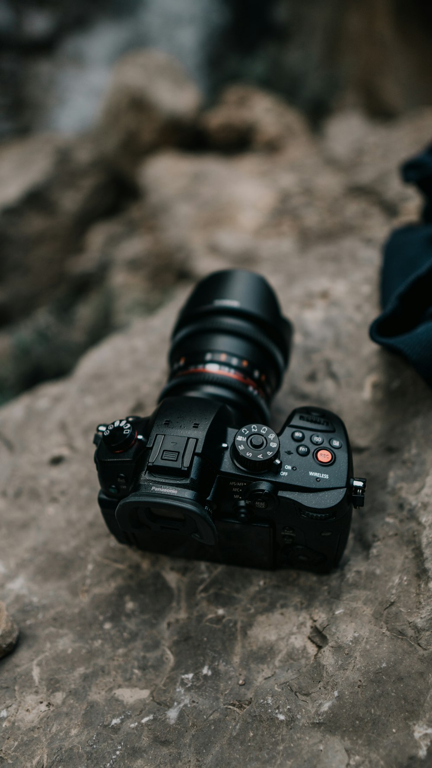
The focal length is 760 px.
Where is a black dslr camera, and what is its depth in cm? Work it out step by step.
Position in the image: (230, 447)
Edges: (205, 278), (246, 564)
Apparent span = sqrt((246 - 205)^2 + (564 - 278)^2) = 289 px
True span: about 15.9 cm
Depth = focal length * true span / apparent span = 760 * 15.9 / 289 = 41.8 cm
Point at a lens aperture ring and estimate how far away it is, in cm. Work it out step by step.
Position in the image: (231, 330)
Edges: (182, 329), (278, 348)
Apparent span = sqrt((278 - 182)^2 + (348 - 329)^2) = 98 px
True span: about 6.3 cm
Depth = focal length * true span / apparent span = 760 * 6.3 / 98 = 48.9 cm
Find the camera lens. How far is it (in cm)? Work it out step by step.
Position in the image: (230, 343)
Edges: (235, 269), (236, 415)
Apparent span = sqrt((236 - 235)^2 + (415 - 269)^2) = 146 px
True span: about 9.3 cm
Depth = focal length * true span / apparent span = 760 * 9.3 / 146 = 48.4 cm
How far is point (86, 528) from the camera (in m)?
0.493
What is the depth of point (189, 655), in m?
0.431
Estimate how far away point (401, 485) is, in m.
0.463
